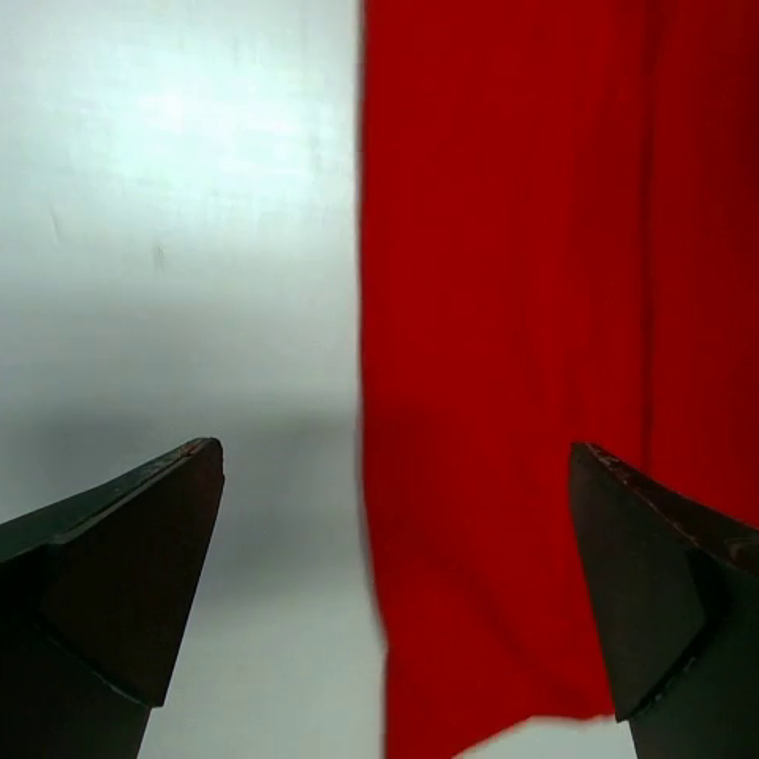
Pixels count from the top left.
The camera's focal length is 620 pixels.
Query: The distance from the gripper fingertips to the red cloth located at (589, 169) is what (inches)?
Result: 6.3 inches
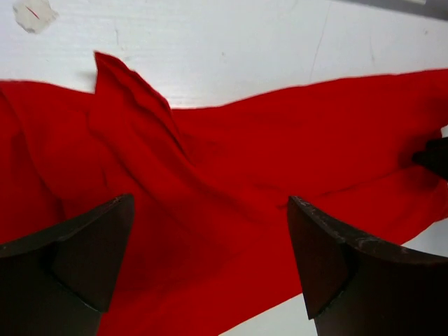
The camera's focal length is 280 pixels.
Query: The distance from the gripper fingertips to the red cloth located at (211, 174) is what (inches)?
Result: 4.4 inches
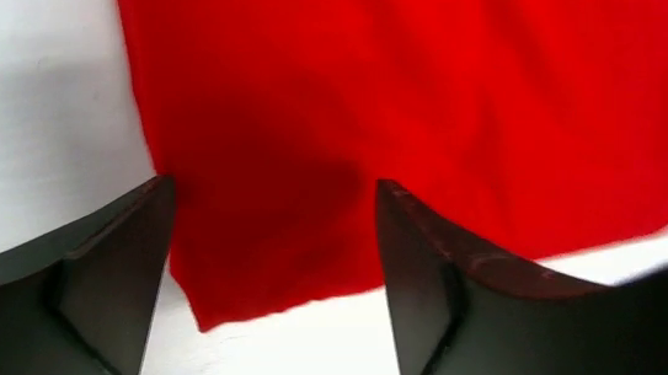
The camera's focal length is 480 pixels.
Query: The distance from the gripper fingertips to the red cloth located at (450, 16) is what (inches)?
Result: 3.6 inches
